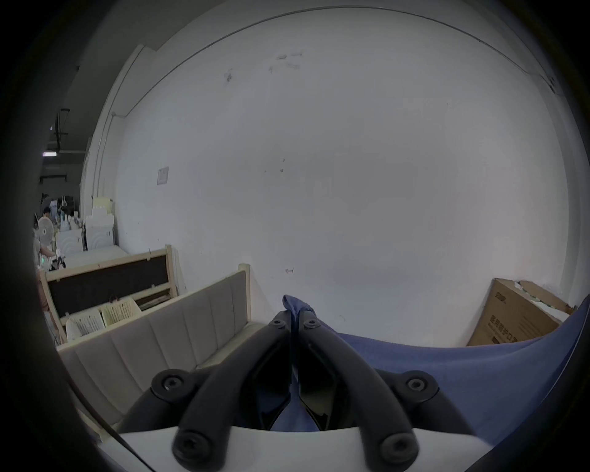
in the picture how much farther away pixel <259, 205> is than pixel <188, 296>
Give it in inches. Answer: 18.8 in more distance.
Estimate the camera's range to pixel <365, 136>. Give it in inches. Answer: Around 31.6 in.
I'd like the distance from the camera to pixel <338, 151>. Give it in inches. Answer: I'd estimate 34.1 in.
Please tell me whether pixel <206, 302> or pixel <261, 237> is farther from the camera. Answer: It's pixel <261, 237>.
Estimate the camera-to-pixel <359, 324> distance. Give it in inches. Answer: Estimated at 36.4 in.
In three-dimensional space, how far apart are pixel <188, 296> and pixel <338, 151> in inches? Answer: About 39.8 in.
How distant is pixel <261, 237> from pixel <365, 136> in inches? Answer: Just about 33.9 in.
